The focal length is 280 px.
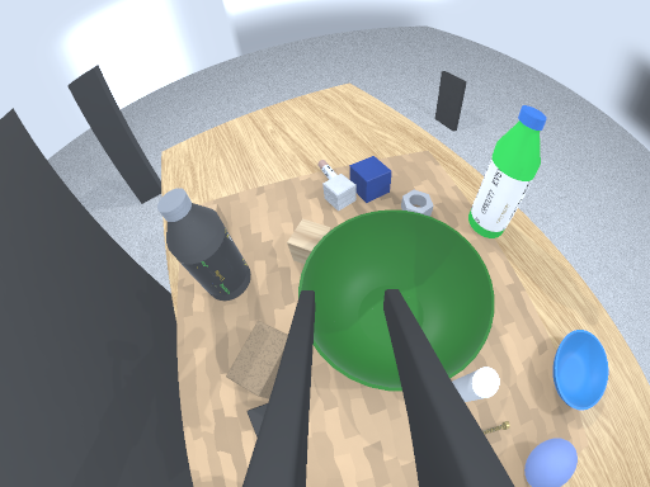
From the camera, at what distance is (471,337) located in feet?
0.708

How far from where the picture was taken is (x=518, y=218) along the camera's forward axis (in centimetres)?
34.6

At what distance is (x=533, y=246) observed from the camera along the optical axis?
0.315m

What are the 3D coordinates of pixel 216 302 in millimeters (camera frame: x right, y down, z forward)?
(-133, 72, 316)

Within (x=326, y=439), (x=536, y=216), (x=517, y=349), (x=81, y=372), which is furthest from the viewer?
(x=536, y=216)

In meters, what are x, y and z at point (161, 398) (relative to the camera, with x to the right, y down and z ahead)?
(-0.409, 0.390, 0.532)

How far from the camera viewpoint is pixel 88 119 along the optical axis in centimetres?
100.3

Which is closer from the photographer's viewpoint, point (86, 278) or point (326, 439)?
point (326, 439)

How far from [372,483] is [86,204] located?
2.612 metres

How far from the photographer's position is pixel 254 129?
543mm

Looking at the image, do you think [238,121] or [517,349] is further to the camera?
[238,121]

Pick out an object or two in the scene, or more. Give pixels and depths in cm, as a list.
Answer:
- box (259, 360): 22.1 cm
- block (306, 239): 31.1 cm
- bolt (503, 426): 19.2 cm
- bowl (410, 266): 30.3 cm
- bottle (203, 246): 23.7 cm
- nut (417, 201): 37.0 cm

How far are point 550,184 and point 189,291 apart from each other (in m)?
1.975

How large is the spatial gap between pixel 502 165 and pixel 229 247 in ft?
1.004

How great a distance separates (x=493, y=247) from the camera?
0.322 m

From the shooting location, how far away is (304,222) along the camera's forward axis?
32.6 centimetres

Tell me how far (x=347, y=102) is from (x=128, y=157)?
1434mm

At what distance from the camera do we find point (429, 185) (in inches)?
15.61
